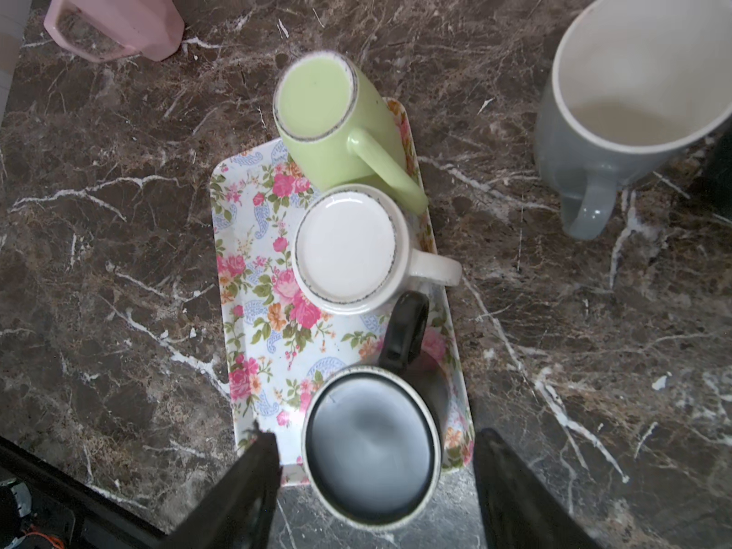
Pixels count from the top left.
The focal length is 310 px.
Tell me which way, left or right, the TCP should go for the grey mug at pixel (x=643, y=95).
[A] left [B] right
B

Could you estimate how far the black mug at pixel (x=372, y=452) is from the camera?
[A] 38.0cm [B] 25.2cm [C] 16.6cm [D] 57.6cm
C

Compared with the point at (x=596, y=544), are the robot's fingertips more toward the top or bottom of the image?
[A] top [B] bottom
A

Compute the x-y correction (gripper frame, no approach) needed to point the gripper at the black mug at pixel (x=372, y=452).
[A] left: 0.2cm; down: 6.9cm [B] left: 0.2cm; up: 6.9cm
A

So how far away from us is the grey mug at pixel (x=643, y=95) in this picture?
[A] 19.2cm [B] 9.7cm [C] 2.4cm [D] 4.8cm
A

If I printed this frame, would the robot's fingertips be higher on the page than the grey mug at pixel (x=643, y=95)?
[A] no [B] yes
A

